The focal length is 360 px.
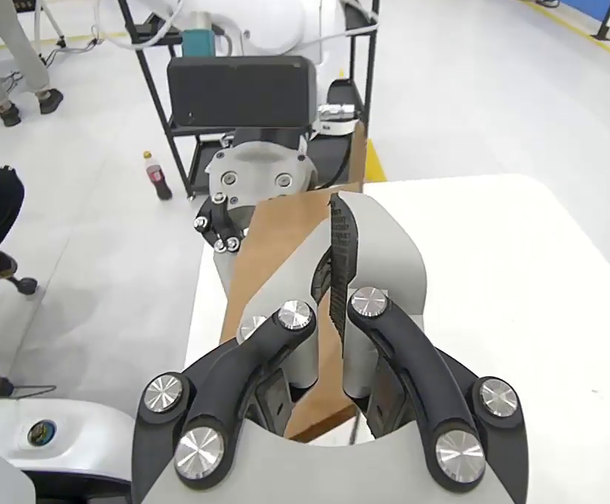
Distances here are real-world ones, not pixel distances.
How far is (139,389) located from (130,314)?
0.274m

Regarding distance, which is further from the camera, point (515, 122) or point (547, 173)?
point (515, 122)

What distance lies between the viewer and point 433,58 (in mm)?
2451

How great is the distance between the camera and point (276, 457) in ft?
0.215

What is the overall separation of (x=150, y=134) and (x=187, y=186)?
0.649 metres

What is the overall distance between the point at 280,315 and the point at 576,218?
5.888 feet

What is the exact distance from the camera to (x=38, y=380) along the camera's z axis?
45.75 inches

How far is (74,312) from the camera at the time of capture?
51.54 inches

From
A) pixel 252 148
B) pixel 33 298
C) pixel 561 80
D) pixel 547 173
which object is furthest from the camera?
pixel 561 80

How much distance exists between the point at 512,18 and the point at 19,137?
3.982 m

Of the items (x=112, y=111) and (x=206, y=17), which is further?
(x=112, y=111)

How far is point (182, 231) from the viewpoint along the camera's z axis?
151.4cm

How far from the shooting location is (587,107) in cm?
195.1

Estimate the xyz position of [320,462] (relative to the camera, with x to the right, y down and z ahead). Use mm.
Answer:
(2, 36, 63)

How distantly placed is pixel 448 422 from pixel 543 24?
4.092 m

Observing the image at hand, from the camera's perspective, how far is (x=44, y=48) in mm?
2819

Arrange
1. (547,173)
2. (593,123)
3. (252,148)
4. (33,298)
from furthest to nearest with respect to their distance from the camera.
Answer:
(593,123) → (547,173) → (33,298) → (252,148)

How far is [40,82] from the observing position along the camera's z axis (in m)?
2.159

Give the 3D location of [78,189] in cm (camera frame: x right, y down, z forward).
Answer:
(-107.7, -28.3, 174.3)

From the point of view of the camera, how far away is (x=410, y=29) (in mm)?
2840

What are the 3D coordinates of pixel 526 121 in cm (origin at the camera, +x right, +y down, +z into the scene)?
(126.3, -73.9, 189.3)

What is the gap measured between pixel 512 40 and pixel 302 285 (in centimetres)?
351.0

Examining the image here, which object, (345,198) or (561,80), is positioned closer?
(345,198)
